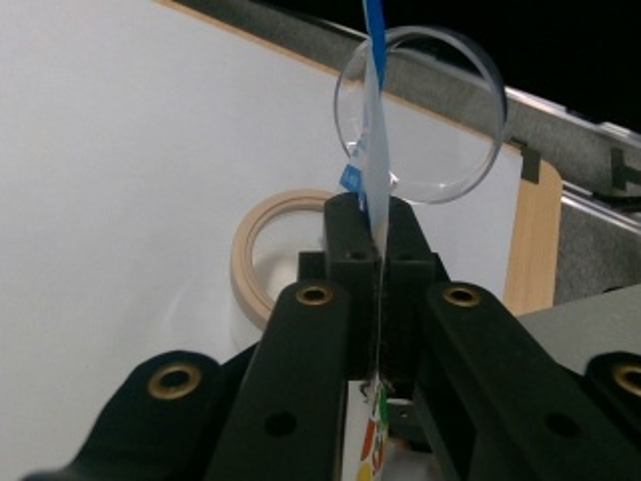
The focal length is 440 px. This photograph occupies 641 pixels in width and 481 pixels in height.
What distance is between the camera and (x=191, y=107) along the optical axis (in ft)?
1.191

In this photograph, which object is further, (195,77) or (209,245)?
(195,77)

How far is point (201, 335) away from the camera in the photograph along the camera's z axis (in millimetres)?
274

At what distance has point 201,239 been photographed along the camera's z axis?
1.005 ft

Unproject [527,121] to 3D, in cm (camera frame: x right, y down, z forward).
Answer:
(67.3, -38.7, 138.2)

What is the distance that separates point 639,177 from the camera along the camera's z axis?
4.485ft

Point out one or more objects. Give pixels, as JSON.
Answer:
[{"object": "beige ring", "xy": [273, 251]}, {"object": "pouch", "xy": [373, 129]}, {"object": "clear round dish", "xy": [421, 115]}]

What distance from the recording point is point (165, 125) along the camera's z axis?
1.145 ft

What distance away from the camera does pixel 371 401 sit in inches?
3.63

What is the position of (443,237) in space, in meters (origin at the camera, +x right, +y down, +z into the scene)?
(0.099, -0.002, 0.347)

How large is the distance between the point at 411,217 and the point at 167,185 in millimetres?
255

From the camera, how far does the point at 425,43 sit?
0.604 ft

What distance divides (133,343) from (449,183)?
20.5 cm

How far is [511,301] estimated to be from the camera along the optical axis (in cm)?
34.2

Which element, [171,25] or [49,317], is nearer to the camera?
[49,317]

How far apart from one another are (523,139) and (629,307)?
51.44 inches

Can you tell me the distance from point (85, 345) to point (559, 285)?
3.757 feet

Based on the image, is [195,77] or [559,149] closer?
[195,77]
